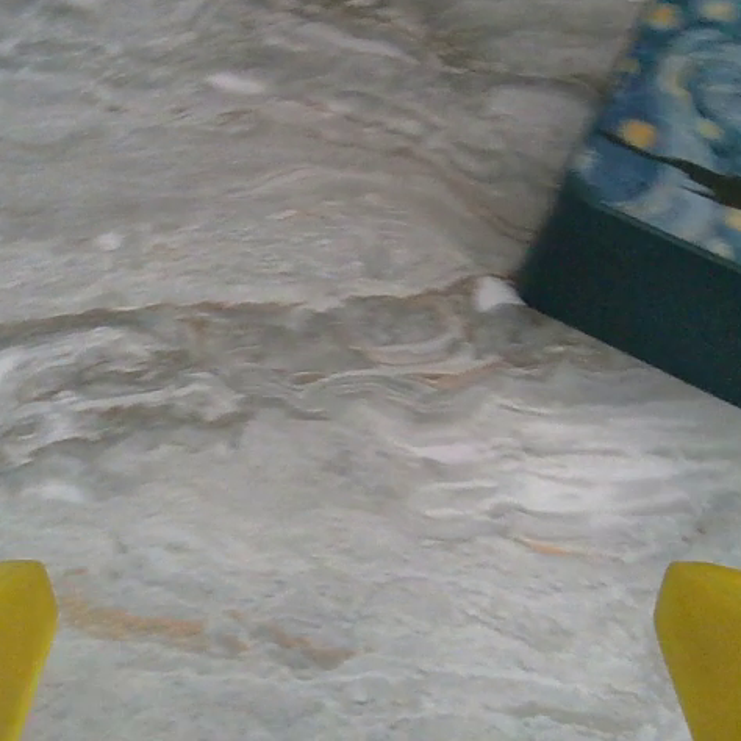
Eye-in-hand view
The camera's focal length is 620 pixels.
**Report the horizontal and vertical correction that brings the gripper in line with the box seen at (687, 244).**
Right by 11.3 centimeters and up by 2.0 centimeters.

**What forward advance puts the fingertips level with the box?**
Approximately 13.7 centimeters.

